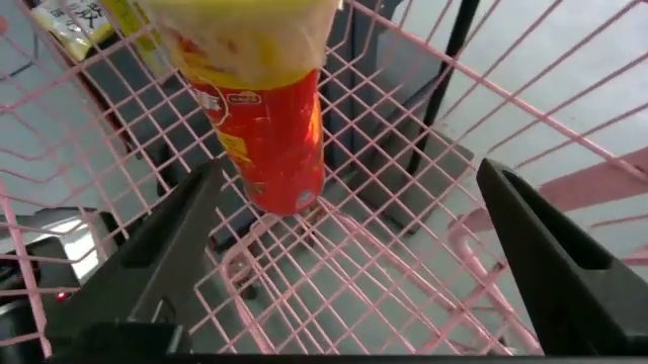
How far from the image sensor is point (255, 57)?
114mm

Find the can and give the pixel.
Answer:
[273, 120]

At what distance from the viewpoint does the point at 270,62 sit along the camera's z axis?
0.384 ft

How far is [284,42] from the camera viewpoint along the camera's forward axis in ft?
0.366

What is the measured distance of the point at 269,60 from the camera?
0.381ft
